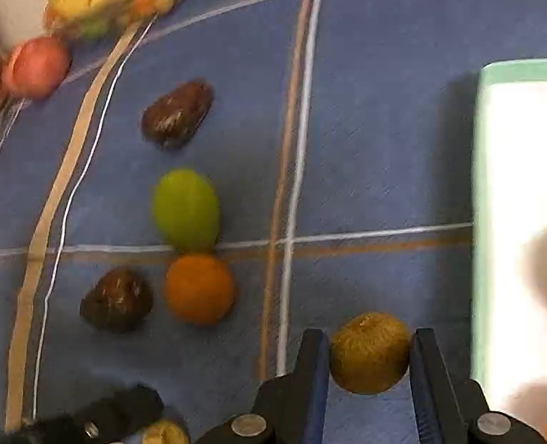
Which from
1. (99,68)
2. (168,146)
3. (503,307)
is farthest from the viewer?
(99,68)

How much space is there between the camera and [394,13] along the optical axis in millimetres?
258

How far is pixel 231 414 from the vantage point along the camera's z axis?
193 millimetres

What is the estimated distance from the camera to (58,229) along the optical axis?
0.322m

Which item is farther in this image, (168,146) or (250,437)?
(168,146)

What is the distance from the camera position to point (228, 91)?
0.964ft

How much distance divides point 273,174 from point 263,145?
2.3cm

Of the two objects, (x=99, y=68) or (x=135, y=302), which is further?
(x=99, y=68)

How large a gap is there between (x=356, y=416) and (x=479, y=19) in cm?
23.1

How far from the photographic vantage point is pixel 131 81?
368 mm

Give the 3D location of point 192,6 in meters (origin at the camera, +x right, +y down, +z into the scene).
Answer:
(-0.087, -0.207, 0.389)

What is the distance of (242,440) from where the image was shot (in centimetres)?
7.4

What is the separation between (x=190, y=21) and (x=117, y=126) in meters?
0.119

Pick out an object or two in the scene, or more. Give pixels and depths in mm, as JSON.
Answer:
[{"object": "tray", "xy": [480, 196], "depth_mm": 154}, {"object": "brown fruit", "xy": [369, 352], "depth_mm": 116}]

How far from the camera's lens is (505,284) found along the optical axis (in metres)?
0.158

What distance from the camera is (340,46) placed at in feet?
0.867

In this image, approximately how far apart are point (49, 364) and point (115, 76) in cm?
26.0

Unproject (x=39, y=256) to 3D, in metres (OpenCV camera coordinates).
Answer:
(-0.192, 0.026, 0.321)
